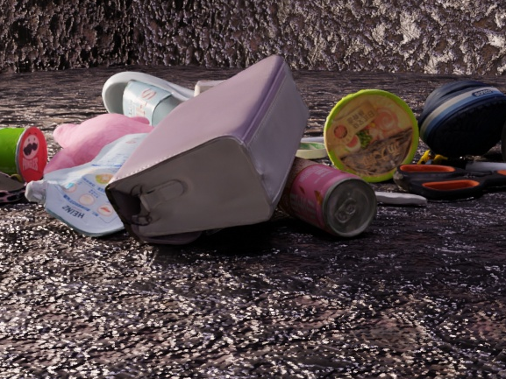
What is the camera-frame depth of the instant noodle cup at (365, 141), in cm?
101.8
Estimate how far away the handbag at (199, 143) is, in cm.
76.2
